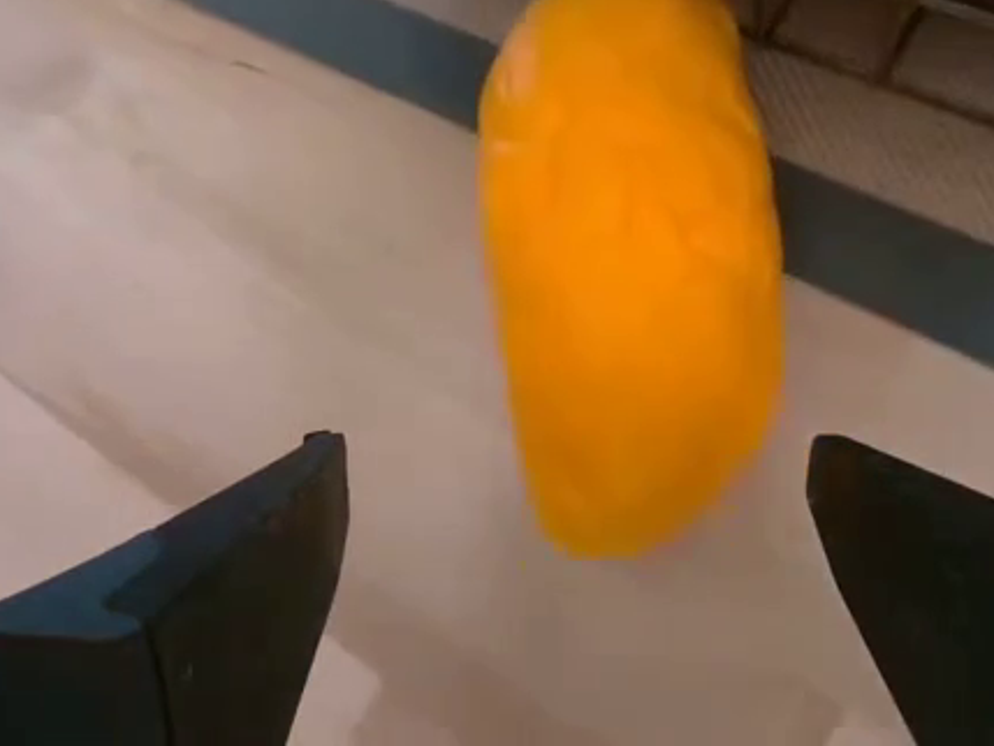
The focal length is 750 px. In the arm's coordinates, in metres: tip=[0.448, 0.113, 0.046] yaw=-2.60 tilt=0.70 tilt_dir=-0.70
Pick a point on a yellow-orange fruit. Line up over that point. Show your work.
Yellow-orange fruit: pixel (626, 179)
Going straight down, the gripper lands at: (603, 474)
Error right in the image ≈ 0.006 m
Error up in the image ≈ 0.047 m
Image right, in the arm's axes = (cos(yaw), sin(yaw)) = (cos(-2.60), sin(-2.60)) = (-0.857, -0.516)
Image up, in the arm's axes = (-sin(yaw), cos(yaw)) = (0.516, -0.857)
Move = error right × image right + error up × image up = 0.006 × (-0.857, -0.516) + 0.047 × (0.516, -0.857) = (0.019, -0.043) m
Target = tip + move = (0.448, 0.113) + (0.019, -0.043) = (0.467, 0.070) m
Distance to move = √(0.019² + (-0.043)²) = 0.047 m
Lined up before the move (within 0.02 m)? 0.047 ≥ 0.02, so no
